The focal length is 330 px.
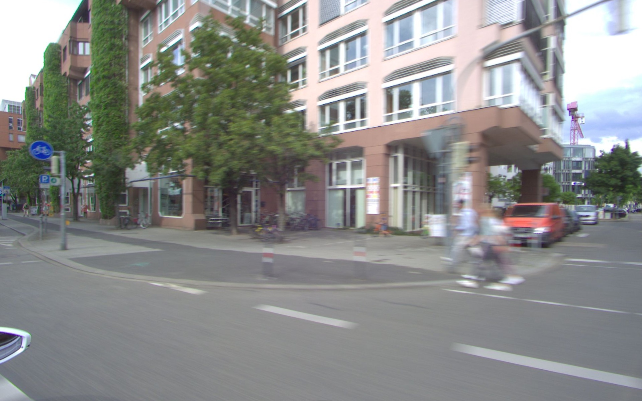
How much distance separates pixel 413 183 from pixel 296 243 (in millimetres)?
9533

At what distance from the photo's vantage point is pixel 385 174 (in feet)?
60.5

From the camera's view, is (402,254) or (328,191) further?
(328,191)

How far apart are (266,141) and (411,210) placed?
1028cm

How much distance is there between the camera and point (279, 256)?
34.3 ft

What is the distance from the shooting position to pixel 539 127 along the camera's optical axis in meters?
17.6

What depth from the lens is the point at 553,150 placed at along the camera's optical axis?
2135 cm

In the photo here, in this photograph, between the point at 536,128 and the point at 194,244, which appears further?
the point at 536,128

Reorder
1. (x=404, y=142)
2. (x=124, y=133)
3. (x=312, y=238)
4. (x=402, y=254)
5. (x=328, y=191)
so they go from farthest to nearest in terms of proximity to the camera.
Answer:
(x=124, y=133) → (x=328, y=191) → (x=404, y=142) → (x=312, y=238) → (x=402, y=254)

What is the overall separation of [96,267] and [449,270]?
8867 mm

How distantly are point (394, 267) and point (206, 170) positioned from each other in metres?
12.1

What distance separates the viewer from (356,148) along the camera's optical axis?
67.7 ft

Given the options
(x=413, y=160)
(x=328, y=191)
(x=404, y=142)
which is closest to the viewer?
(x=404, y=142)

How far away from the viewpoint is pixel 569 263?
32.1 ft

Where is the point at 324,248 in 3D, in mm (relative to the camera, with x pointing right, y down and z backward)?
(107, 1566, -12801)

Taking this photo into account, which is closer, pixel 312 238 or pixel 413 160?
pixel 312 238

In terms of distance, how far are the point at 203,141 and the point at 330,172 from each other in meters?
9.89

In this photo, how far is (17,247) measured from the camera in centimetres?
1171

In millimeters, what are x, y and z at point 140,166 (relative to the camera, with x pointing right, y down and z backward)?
(-13092, -2808, -23764)

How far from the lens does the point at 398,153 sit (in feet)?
62.3

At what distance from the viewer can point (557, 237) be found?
1456 centimetres

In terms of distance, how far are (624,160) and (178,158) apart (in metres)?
51.6

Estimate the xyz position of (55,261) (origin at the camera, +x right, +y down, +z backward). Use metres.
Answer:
(-7.48, 1.48, -9.25)
